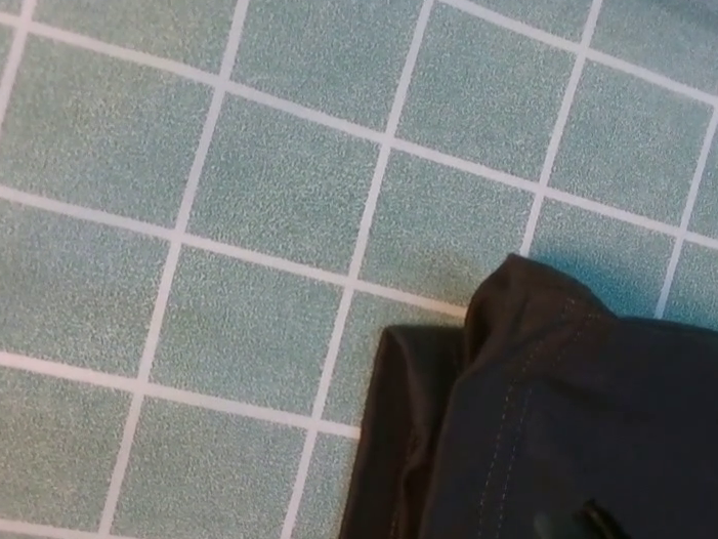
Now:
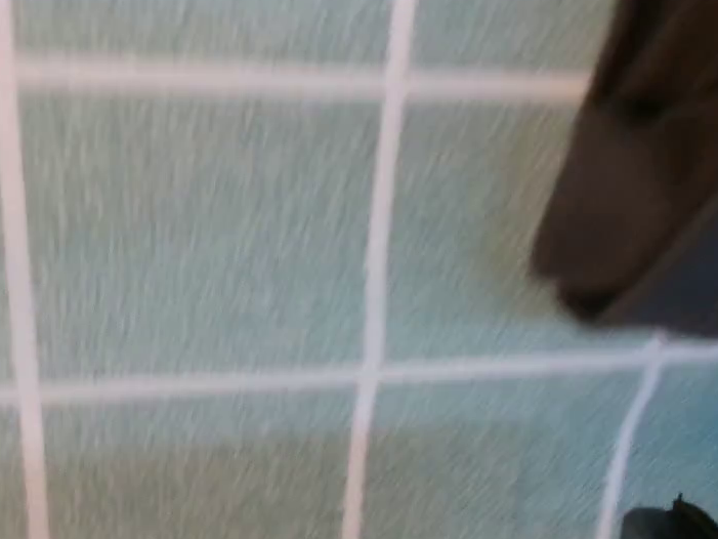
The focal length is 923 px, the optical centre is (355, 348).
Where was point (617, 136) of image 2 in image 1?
out of view
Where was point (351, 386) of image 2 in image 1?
out of view
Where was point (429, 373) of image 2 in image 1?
out of view
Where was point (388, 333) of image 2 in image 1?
out of view
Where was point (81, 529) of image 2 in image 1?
out of view
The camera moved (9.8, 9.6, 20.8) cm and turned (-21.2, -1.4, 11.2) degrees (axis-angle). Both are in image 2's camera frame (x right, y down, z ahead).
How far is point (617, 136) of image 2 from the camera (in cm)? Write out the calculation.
In image 1: out of view, so can't triangulate
Depth by eye: about 13.9 cm
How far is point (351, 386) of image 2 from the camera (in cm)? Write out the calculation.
In image 1: out of view, so can't triangulate
Depth by eye: about 14.3 cm
